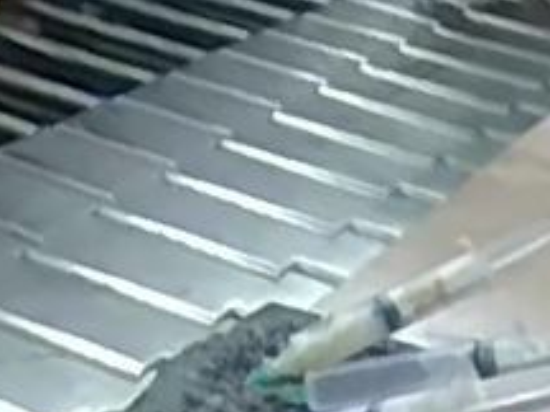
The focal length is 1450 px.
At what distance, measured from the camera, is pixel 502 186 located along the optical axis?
2.728 feet

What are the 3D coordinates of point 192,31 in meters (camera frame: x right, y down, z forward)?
(-0.065, -0.138, 1.176)

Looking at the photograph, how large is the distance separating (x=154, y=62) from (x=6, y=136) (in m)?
0.171

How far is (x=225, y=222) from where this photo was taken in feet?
2.838

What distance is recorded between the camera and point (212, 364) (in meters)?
0.545

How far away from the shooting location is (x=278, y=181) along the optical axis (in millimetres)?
933

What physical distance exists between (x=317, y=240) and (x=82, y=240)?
13.7cm

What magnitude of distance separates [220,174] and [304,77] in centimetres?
18.8

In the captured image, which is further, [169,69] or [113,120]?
[169,69]

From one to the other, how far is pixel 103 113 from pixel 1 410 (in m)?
0.370

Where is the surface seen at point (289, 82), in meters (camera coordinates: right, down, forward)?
(0.011, -0.091, 1.079)

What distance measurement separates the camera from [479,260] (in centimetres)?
55.3

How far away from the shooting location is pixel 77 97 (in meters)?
1.024

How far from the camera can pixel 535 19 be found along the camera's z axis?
4.296 ft

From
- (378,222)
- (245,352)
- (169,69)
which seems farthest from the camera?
(169,69)

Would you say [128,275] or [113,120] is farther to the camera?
[113,120]

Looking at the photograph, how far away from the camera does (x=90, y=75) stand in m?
1.059

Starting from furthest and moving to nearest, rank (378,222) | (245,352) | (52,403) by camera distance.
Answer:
(378,222)
(52,403)
(245,352)

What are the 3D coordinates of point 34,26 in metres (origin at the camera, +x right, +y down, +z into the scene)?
(-0.190, -0.142, 1.188)

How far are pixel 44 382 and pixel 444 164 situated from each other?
1.270 ft

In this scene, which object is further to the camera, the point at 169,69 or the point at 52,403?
the point at 169,69

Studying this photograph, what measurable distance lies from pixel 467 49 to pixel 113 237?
470mm

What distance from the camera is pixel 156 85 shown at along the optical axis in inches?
42.02
